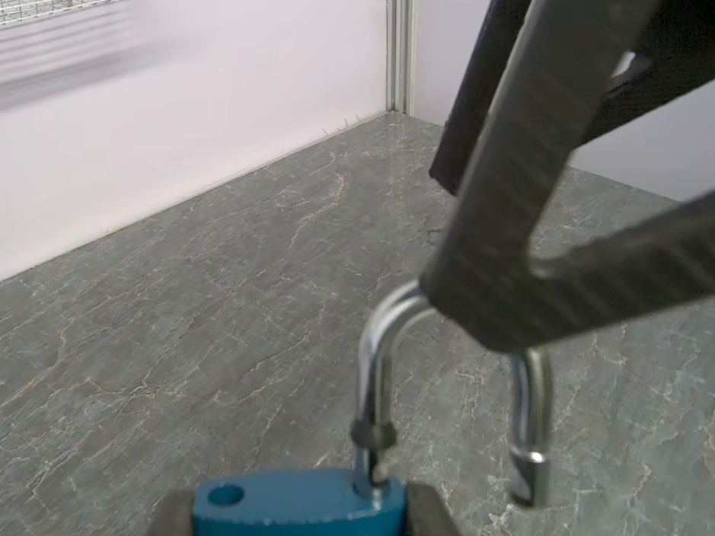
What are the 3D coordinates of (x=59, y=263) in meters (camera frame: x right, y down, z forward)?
(-0.351, -0.005, 0.562)

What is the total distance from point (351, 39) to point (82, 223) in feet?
1.632

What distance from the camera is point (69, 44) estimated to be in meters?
0.535

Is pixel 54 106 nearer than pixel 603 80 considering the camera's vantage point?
No

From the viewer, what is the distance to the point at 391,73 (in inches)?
35.44

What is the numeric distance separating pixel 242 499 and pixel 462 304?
0.170ft

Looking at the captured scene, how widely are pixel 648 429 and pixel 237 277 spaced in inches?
14.56

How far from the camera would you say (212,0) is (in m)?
0.632

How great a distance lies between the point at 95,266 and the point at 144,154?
16.5 centimetres

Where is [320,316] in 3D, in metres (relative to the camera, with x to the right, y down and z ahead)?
(-0.037, 0.041, 0.489)

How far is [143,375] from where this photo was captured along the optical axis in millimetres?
433

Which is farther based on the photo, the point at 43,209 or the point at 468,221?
the point at 43,209

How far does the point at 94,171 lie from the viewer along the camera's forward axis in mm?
601

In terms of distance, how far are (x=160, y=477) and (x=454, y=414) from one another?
0.220m

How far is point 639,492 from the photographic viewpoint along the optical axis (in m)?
0.363

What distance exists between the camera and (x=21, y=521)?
334 mm

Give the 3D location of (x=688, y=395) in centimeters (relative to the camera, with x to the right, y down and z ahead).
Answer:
(23.9, 8.6, 42.1)

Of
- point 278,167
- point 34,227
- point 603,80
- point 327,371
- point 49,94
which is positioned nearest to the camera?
point 603,80

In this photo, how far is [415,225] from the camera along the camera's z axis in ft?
1.992

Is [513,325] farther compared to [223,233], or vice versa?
[223,233]

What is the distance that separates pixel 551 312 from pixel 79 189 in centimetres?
64.8

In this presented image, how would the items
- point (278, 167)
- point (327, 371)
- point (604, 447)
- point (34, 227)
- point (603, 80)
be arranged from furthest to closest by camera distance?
point (278, 167) > point (34, 227) > point (327, 371) > point (604, 447) > point (603, 80)

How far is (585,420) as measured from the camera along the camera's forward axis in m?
0.402
